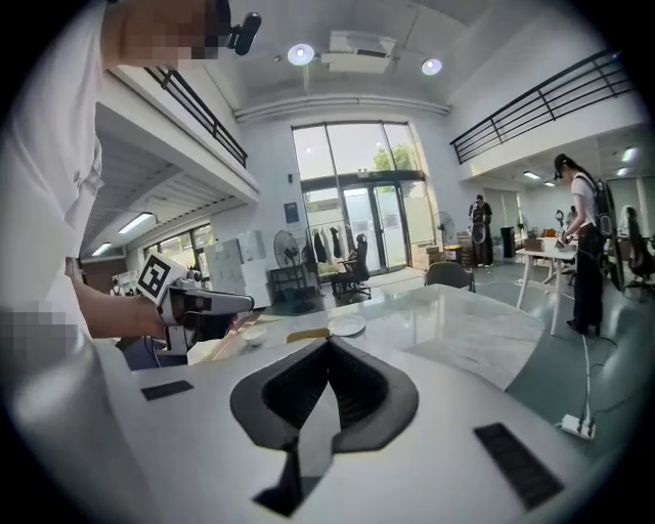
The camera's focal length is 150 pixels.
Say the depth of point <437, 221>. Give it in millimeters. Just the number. 3785
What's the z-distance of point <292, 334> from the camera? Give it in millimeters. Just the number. 559
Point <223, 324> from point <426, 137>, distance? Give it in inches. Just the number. 237.4
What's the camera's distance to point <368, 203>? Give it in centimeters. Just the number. 393.4
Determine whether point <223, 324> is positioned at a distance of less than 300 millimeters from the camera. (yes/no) Yes
